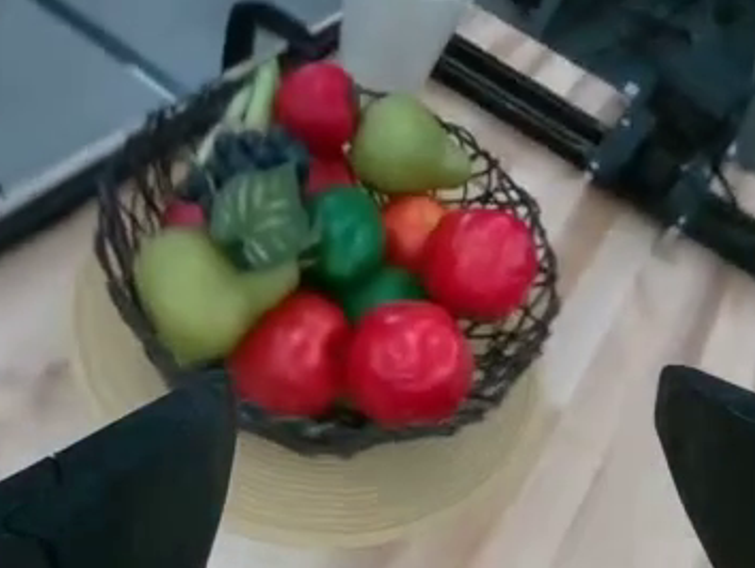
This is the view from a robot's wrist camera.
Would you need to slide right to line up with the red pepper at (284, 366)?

No

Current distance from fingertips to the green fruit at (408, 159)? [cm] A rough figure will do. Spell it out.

Forty-two centimetres

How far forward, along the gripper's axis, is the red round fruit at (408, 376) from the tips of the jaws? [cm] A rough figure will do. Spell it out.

Twenty-seven centimetres

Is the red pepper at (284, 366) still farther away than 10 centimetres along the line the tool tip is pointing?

Yes

